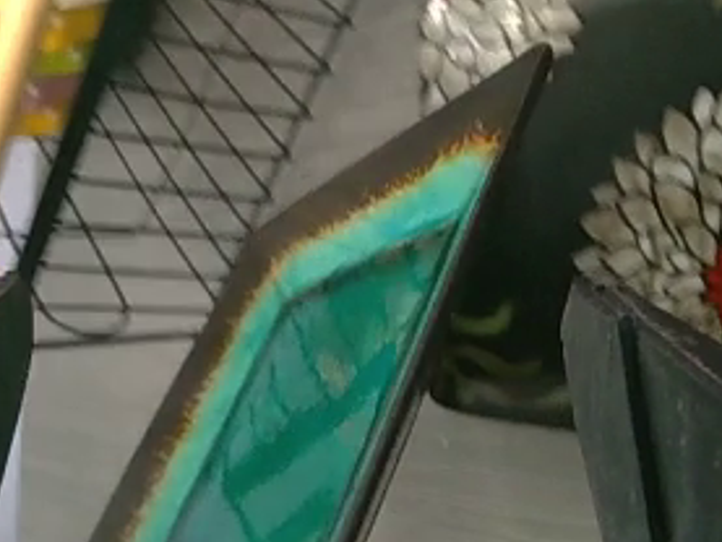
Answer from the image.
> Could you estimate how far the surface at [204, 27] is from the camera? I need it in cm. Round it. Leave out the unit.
64
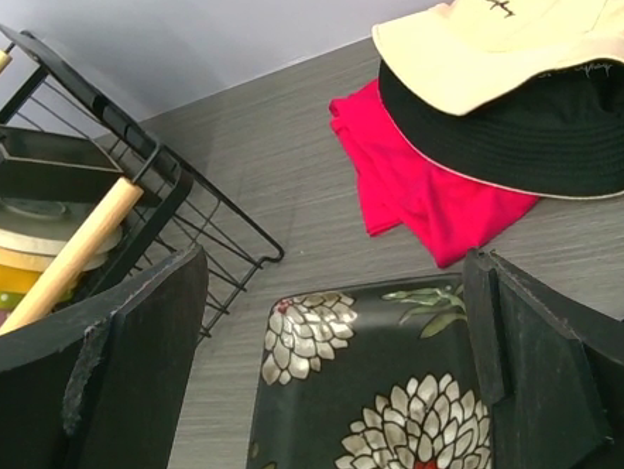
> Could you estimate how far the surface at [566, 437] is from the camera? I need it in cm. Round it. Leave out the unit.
9
